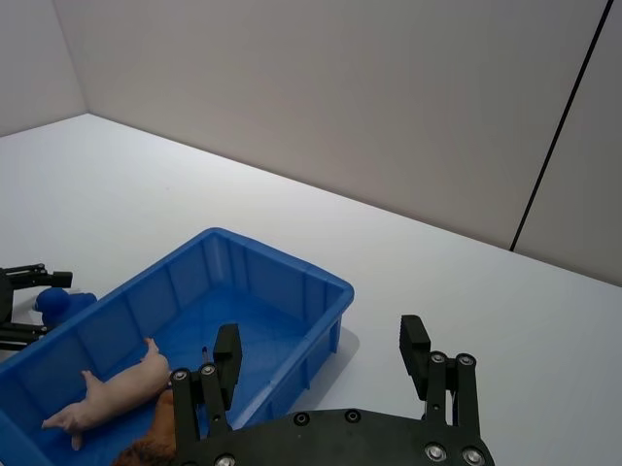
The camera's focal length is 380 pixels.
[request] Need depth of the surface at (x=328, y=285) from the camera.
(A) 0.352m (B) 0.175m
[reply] A
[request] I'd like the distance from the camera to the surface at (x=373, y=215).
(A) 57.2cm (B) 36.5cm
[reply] A
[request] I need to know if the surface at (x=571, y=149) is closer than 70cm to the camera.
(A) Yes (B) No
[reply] A
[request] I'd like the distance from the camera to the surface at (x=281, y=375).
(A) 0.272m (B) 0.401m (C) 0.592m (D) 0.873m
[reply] A
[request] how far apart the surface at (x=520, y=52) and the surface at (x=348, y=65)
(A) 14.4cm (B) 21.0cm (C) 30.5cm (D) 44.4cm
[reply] B
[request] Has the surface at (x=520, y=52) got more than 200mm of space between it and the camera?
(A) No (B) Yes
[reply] B
